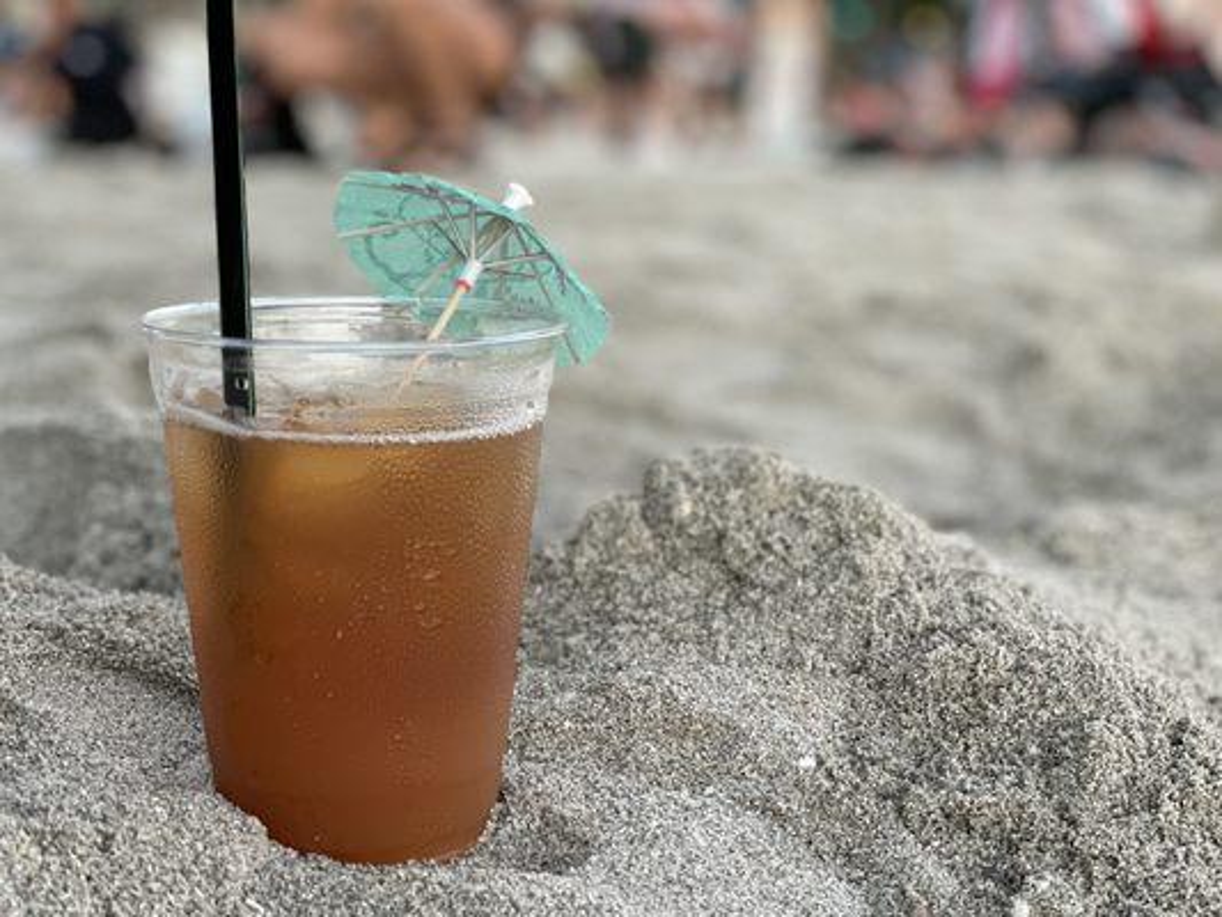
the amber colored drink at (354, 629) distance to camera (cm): 50.0
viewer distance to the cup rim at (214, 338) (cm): 49.0
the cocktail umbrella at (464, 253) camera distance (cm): 52.1
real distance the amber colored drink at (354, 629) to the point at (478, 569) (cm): 3.1
